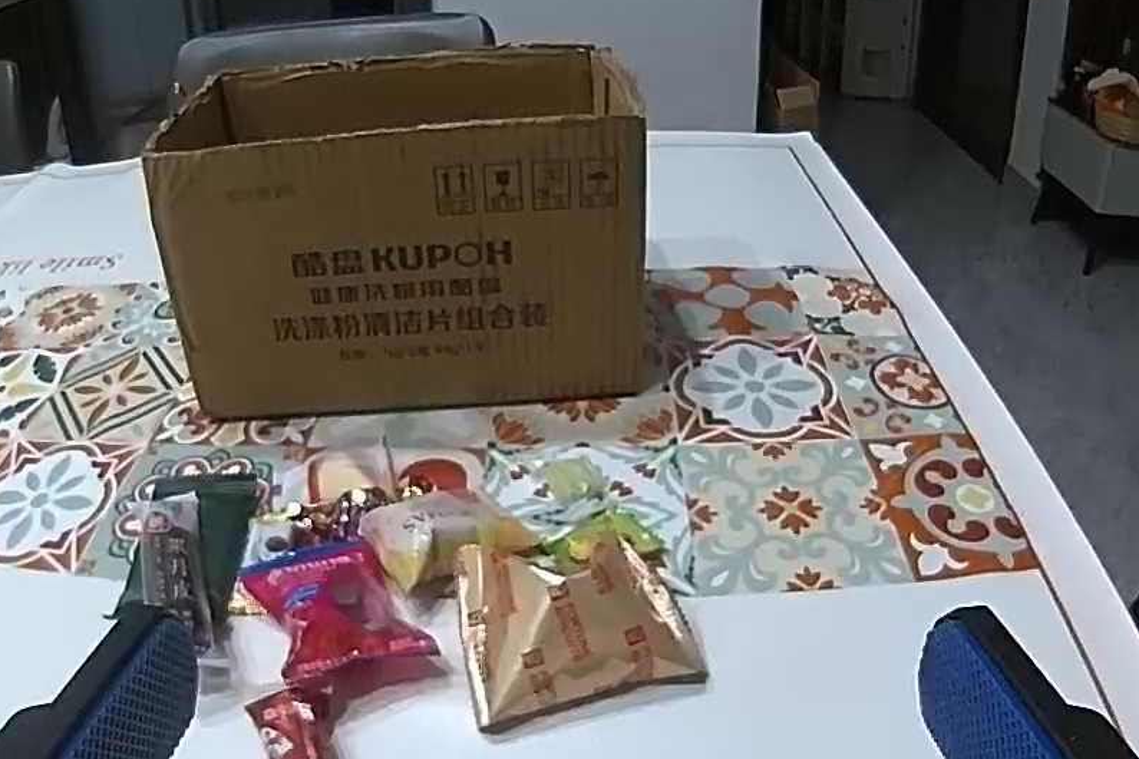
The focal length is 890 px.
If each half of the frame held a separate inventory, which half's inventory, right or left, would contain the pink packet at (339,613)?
left
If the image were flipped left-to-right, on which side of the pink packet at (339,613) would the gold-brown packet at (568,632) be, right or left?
left
